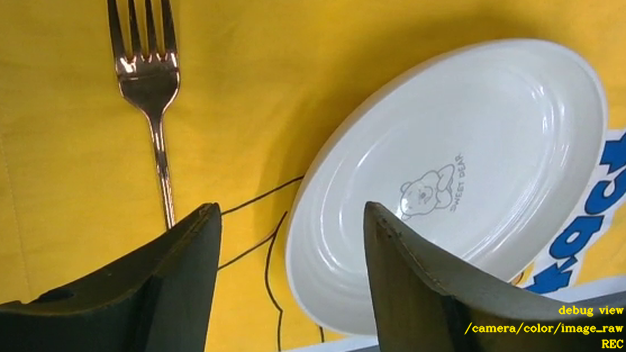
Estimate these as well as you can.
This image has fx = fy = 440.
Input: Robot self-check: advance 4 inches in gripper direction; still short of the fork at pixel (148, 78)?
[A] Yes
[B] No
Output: B
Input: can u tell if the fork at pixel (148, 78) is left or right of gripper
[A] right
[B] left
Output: B
